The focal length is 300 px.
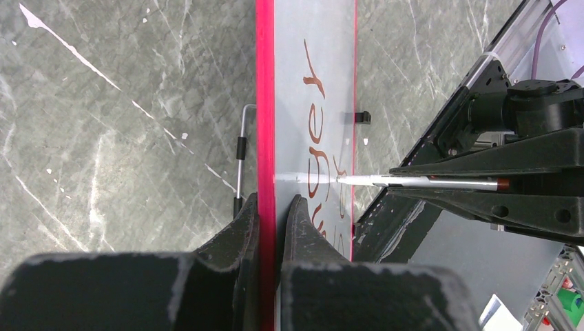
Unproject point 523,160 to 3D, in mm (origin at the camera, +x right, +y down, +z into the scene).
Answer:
(146, -4, 185)

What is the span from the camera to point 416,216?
47.5cm

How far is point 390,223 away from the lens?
1.500ft

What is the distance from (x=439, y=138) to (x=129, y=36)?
0.446 m

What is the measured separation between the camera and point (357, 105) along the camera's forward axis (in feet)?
1.357

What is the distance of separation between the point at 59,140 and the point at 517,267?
80.7cm

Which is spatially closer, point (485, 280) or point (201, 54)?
point (201, 54)

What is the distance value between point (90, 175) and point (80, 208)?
1.36 inches

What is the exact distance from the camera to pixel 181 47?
1.032 ft

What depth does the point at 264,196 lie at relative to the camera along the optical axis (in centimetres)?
11.1

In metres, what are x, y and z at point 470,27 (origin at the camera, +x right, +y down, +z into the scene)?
(0.297, -0.232, 0.488)

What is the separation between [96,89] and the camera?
28.8 cm

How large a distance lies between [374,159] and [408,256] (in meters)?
0.175

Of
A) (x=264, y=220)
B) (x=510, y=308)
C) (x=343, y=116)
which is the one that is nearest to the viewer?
(x=264, y=220)

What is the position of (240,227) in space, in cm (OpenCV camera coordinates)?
(-1.8, 2.1, 10.4)

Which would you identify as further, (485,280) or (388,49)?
(485,280)

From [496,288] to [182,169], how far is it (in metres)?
0.641

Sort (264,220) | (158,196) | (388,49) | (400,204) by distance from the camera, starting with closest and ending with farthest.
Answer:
(264,220), (158,196), (388,49), (400,204)

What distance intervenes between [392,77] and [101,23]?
0.364 m

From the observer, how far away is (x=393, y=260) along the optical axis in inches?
18.33

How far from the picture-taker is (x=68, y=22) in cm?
27.3

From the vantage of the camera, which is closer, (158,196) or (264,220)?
(264,220)

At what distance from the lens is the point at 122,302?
0.035 metres
